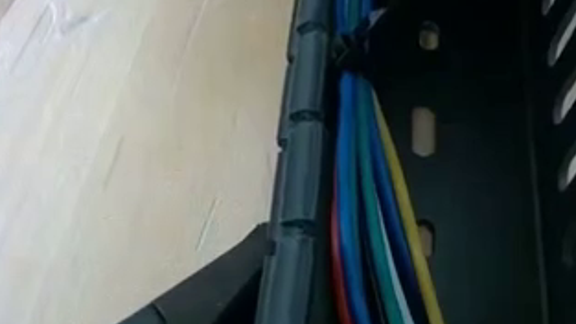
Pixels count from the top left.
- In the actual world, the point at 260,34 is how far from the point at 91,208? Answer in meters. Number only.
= 0.052
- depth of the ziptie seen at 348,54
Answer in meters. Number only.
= 0.108
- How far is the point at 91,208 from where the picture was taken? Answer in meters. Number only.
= 0.119
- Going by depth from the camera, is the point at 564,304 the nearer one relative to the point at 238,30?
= yes
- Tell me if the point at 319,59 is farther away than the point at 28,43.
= no
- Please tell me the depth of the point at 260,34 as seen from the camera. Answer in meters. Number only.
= 0.136
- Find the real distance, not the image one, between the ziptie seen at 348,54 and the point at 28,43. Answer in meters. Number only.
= 0.074
